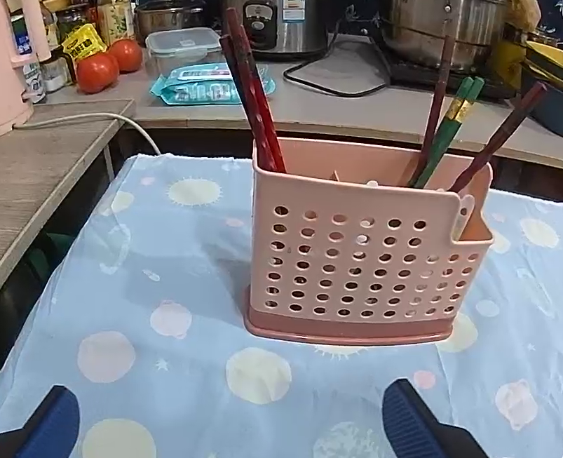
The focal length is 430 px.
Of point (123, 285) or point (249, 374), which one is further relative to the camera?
point (123, 285)

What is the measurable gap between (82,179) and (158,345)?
1.137 ft

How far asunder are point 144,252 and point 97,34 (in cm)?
70.5

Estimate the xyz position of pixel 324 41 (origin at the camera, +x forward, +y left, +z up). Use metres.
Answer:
(0.918, -0.106, 0.426)

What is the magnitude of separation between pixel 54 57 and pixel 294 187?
2.428 ft

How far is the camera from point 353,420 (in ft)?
0.95

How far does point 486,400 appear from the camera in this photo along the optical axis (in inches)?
11.98

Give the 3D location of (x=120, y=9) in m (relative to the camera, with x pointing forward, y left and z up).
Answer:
(0.897, 0.370, 0.542)

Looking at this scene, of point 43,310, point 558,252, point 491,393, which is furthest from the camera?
point 558,252

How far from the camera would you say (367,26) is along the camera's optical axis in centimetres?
112.1

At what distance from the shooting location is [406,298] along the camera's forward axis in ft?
1.06

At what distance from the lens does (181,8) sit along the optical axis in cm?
94.6

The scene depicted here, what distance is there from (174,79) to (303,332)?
0.52 metres

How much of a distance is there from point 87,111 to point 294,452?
0.57 m

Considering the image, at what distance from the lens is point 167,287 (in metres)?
0.38

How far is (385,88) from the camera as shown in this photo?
796 millimetres

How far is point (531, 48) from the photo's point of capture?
718mm

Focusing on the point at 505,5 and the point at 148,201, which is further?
the point at 505,5

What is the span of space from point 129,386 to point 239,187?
11.07 inches

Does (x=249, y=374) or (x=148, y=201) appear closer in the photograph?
(x=249, y=374)

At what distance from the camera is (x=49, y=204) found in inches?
16.31

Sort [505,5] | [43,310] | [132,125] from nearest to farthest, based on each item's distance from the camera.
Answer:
[43,310]
[132,125]
[505,5]

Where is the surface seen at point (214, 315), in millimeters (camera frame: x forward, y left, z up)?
(354, 55, -73)
